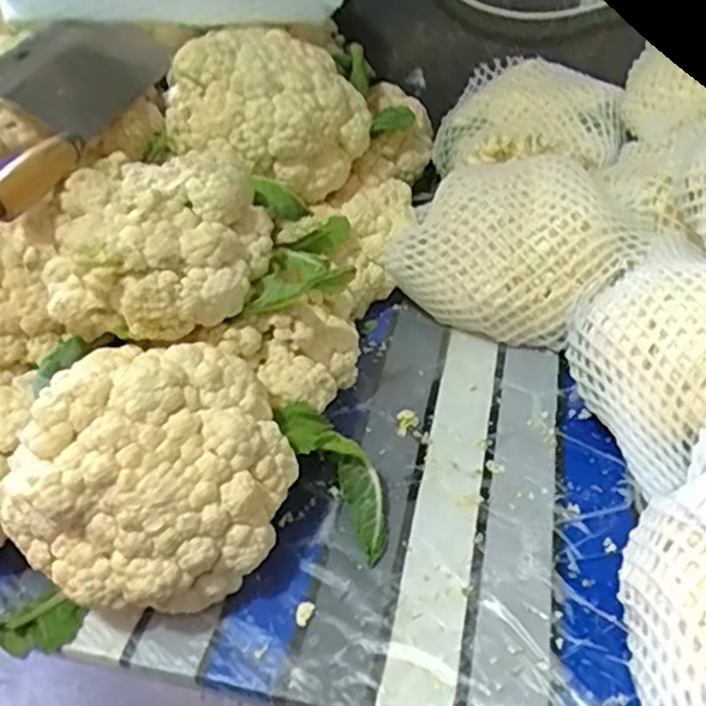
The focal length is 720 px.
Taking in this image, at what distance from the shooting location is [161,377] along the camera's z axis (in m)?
0.47

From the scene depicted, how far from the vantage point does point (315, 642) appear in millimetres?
487

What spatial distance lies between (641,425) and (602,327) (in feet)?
0.27

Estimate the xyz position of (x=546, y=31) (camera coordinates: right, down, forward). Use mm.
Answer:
(235, -389, 866)

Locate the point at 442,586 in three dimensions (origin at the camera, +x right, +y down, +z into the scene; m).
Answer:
(0.064, 0.167, 0.512)

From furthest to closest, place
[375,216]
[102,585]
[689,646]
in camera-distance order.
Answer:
1. [375,216]
2. [102,585]
3. [689,646]

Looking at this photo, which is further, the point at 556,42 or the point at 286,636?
the point at 556,42

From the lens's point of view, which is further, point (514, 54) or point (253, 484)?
point (514, 54)

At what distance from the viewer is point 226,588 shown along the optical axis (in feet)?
1.61

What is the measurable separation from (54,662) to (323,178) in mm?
703

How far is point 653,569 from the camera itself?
1.426 ft

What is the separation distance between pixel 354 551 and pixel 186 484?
0.15m

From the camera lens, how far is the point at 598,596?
50.0 cm

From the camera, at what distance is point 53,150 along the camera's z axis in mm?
506

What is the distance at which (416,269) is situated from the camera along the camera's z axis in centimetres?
68.0

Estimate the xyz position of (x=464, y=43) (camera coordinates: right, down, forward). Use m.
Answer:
(0.139, -0.388, 0.898)

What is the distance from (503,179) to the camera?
681 millimetres

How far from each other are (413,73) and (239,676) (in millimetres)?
754

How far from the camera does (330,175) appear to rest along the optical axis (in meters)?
0.68

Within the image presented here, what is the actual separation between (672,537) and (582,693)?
0.377ft

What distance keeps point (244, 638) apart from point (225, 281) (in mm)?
251

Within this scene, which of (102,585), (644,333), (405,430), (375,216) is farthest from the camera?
(375,216)

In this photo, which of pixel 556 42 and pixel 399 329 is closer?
pixel 399 329
